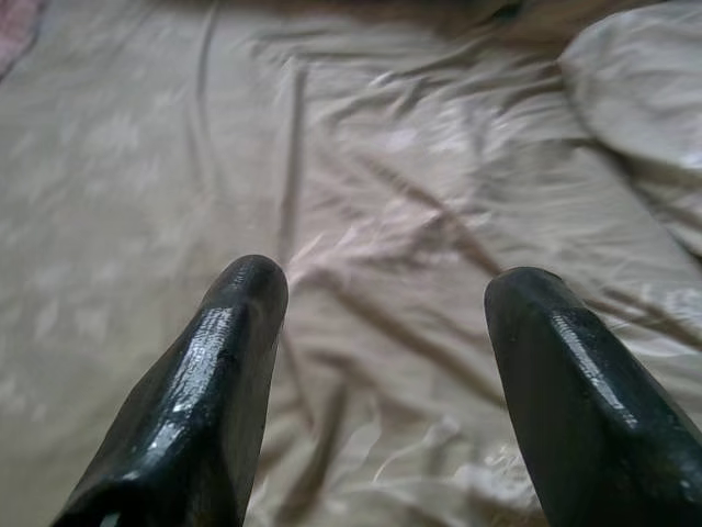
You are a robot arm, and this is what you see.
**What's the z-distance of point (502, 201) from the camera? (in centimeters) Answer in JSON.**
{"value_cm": 48.7}

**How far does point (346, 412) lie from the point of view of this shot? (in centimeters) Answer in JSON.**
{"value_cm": 33.6}

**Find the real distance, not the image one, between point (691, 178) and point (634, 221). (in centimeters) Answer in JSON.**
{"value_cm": 6.6}

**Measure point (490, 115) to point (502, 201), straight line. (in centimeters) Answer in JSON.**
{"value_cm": 17.4}

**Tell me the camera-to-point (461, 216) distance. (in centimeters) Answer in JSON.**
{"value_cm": 46.0}

